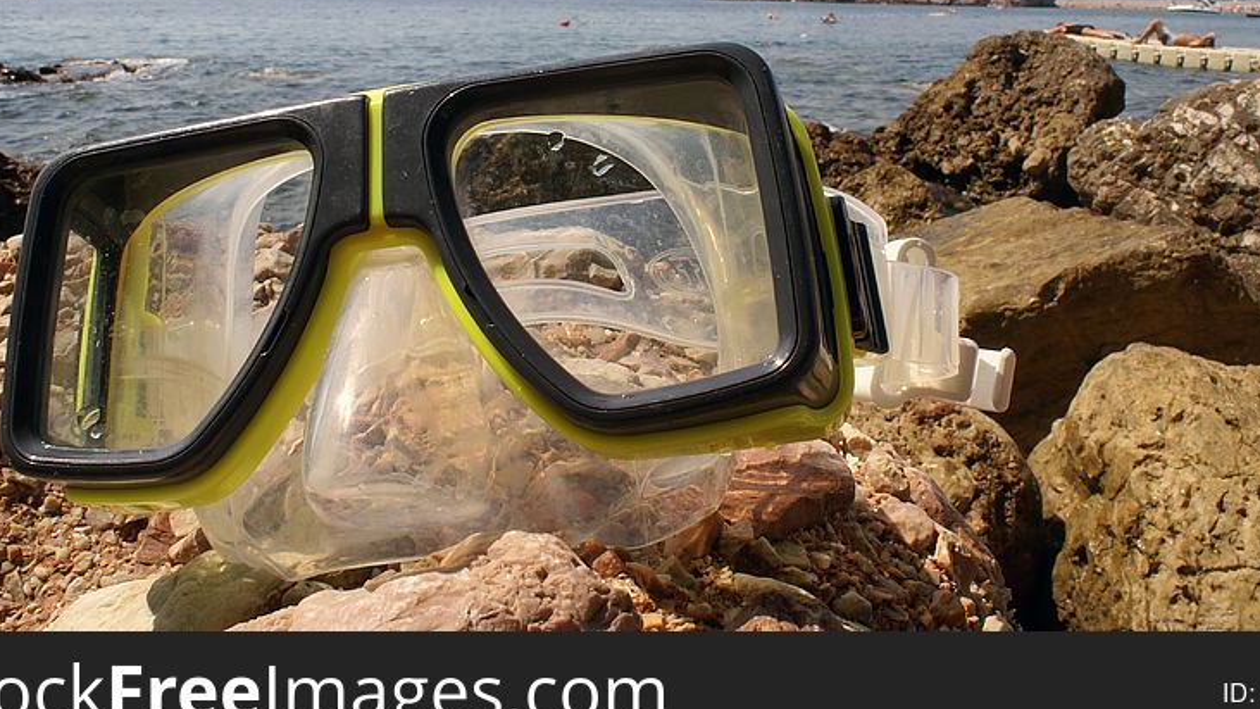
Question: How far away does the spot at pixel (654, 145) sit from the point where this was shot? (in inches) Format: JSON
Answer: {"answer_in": 10.3}

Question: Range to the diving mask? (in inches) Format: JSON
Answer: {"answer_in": 9.9}

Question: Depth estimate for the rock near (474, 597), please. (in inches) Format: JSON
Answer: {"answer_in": 8.7}

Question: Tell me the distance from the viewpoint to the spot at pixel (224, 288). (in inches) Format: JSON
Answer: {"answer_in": 11.0}

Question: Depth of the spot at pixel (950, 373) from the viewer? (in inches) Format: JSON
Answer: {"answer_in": 10.8}

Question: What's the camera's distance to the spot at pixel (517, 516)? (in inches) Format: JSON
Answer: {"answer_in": 10.0}

